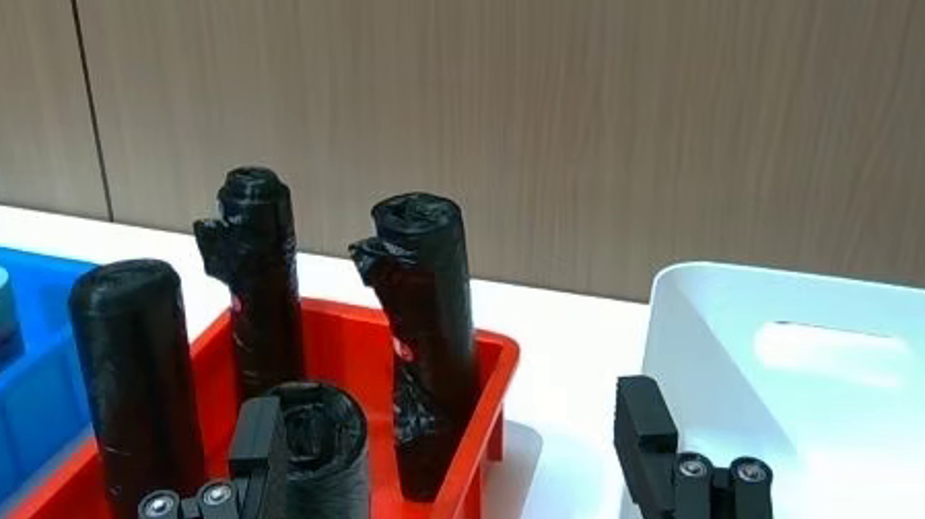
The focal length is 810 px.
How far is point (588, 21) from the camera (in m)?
0.565
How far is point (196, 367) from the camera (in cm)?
44.6
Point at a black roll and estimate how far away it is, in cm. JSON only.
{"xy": [126, 305], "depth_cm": 32.6}
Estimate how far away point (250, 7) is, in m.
0.637
